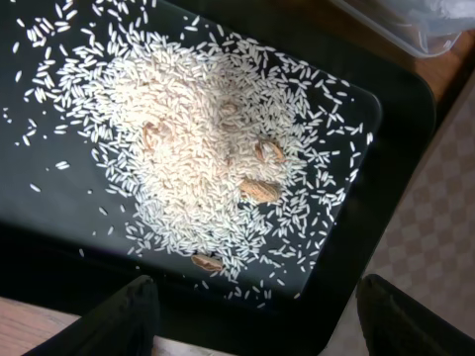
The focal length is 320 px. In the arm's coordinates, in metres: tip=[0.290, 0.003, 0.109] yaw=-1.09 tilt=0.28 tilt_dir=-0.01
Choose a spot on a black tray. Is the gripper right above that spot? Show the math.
Black tray: pixel (1, 260)
Spot straight below the gripper: (230, 194)
Error right in the image ≈ -0.132 m
Error up in the image ≈ -0.034 m
Image right, in the arm's axes = (cos(yaw), sin(yaw)) = (cos(-1.09), sin(-1.09)) = (0.462, -0.887)
Image up, in the arm's axes = (-sin(yaw), cos(yaw)) = (0.887, 0.462)
Move = error right × image right + error up × image up = -0.132 × (0.462, -0.887) + (-0.034) × (0.887, 0.462) = (-0.091, 0.101) m
Goal = tip + move = (0.290, 0.003) + (-0.091, 0.101) = (0.199, 0.104) m
Length of the move = √((-0.091)² + 0.101²) = 0.136 m
Lined up (within 0.02 m)? 0.136 ≥ 0.02, so no
